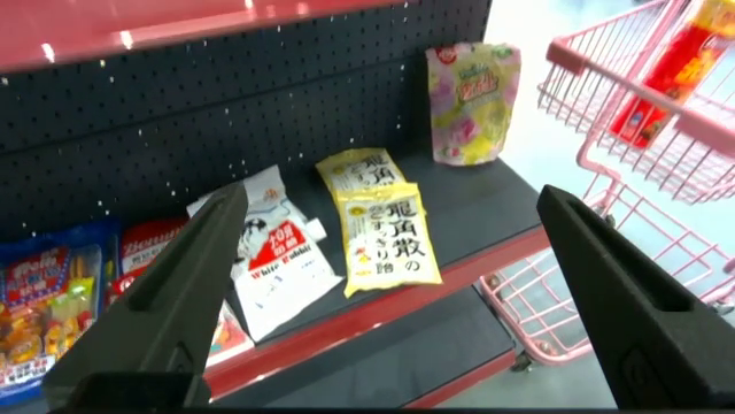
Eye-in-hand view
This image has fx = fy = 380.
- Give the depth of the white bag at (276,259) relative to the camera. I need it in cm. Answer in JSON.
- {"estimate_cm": 50.9}
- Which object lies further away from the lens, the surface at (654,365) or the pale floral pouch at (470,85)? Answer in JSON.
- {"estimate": "pale floral pouch at (470,85)"}
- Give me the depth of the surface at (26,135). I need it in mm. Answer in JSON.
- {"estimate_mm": 461}
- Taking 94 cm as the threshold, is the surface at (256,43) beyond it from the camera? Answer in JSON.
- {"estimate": false}
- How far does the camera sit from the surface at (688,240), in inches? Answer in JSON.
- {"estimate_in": 51.3}
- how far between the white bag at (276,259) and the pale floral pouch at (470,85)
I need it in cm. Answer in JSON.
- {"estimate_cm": 42.0}
